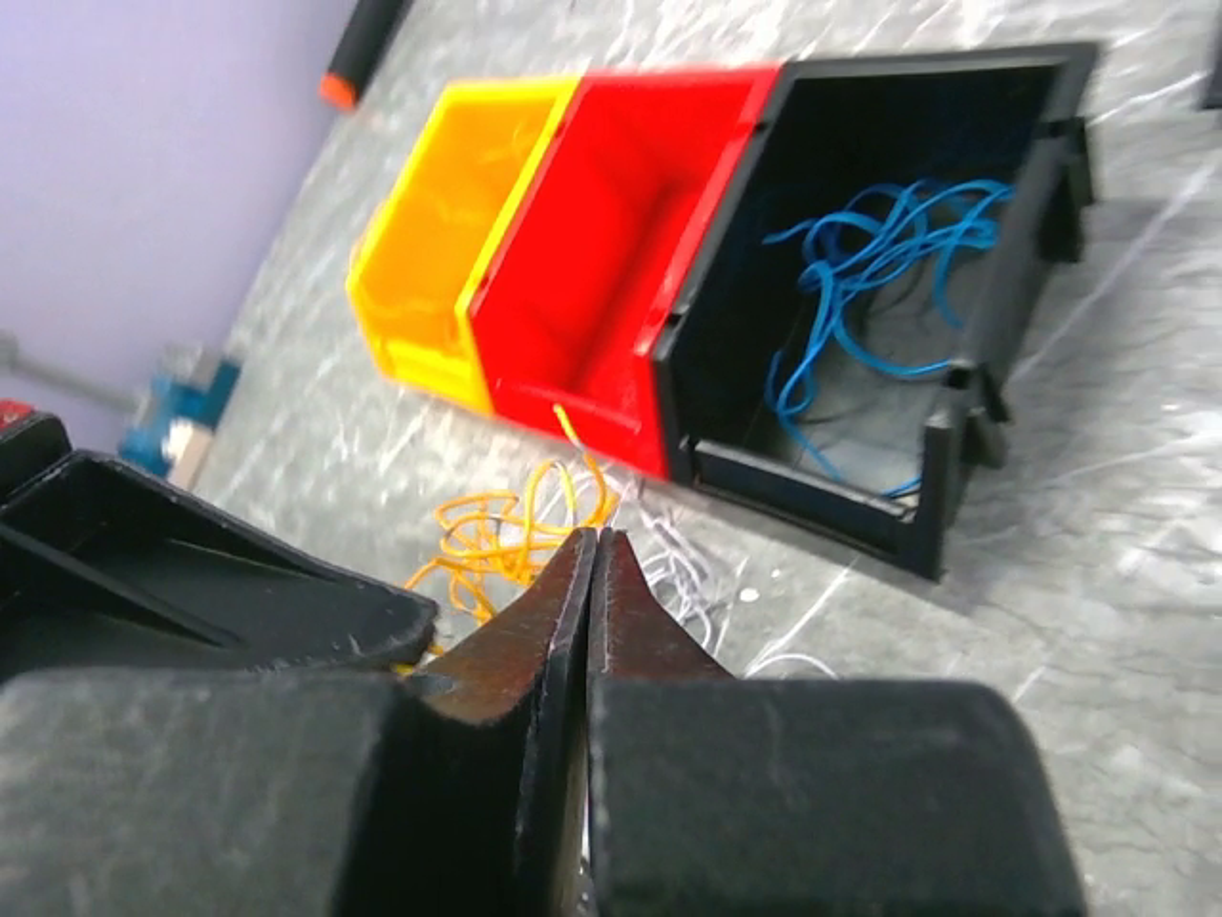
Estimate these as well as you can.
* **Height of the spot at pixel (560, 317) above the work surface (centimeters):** 2.9
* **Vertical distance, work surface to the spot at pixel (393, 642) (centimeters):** 20.2
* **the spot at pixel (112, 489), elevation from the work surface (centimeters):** 23.8
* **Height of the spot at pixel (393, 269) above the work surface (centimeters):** 6.0
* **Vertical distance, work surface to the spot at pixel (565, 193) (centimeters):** 6.2
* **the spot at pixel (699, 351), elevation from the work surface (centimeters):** 6.3
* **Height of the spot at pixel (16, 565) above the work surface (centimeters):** 25.0
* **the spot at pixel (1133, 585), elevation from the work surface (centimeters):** 0.0
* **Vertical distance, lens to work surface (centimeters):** 30.2
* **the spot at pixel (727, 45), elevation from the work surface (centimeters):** 0.0
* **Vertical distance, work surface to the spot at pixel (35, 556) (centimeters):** 24.9
